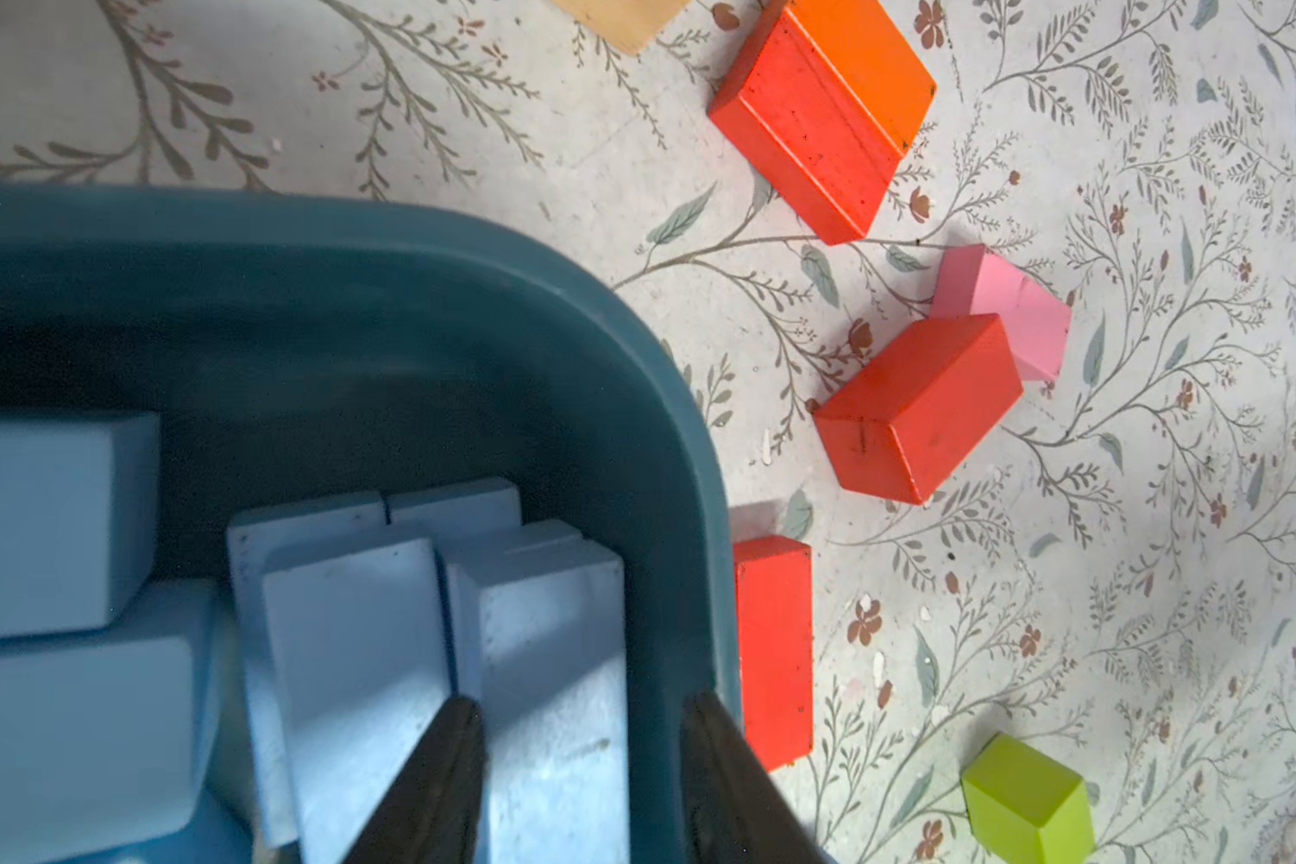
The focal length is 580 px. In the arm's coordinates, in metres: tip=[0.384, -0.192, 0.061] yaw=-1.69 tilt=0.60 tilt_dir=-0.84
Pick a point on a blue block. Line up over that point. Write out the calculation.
Blue block: at (550, 692)
Spot straight below the gripper: (582, 705)
Gap right in the image ≈ -0.005 m
Gap up in the image ≈ 0.003 m
Image right, in the arm's axes = (cos(yaw), sin(yaw)) = (cos(-1.69), sin(-1.69)) = (-0.119, -0.993)
Image up, in the arm's axes = (-sin(yaw), cos(yaw)) = (0.993, -0.119)
Move = gap right * image right + gap up * image up = -0.005 * (-0.119, -0.993) + 0.003 * (0.993, -0.119) = (0.004, 0.005) m
Target = tip + move = (0.384, -0.192) + (0.004, 0.005) = (0.388, -0.187) m
Length of the move = sqrt(0.004^2 + 0.005^2) = 0.006 m
Lined up already (within 0.02 m)? 0.006 < 0.02, so yes
